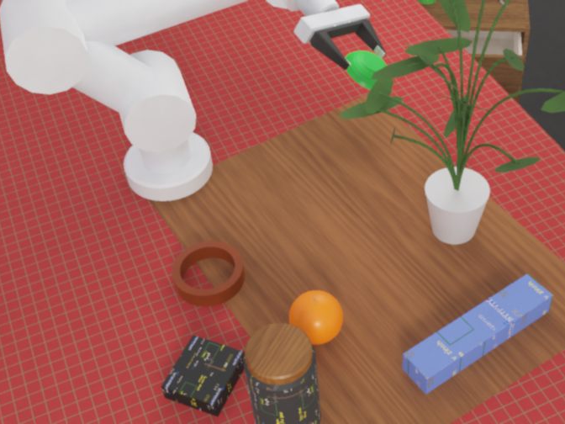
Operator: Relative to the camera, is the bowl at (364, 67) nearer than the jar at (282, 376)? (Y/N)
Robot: N
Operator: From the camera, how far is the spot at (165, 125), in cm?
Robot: 123.2 cm
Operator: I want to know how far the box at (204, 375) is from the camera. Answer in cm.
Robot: 107.0 cm
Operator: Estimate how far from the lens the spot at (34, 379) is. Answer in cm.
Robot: 112.1 cm
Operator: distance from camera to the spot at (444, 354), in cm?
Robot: 105.2 cm
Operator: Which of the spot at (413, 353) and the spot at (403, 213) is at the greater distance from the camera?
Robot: the spot at (403, 213)
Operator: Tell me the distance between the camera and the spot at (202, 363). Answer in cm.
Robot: 108.3 cm
